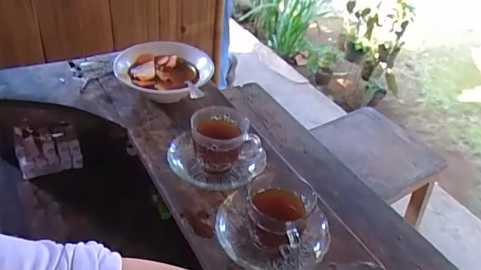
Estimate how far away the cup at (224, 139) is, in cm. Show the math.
Edges: (191, 139), (255, 139)
Actual size ≈ 9.3 cm
Size in the image = 255 − 191 = 64 px
Focal length ≈ 400 px
Distance = focal length × actual size ÷ size in the image = 400 × 9.3 ÷ 64 = 58.1 cm
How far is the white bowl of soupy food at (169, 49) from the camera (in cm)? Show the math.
Edges: (112, 69), (214, 69)
Actual size ≈ 18.3 cm
Size in the image = 214 − 112 = 102 px
Distance = focal length × actual size ÷ size in the image = 400 × 18.3 ÷ 102 = 71.8 cm
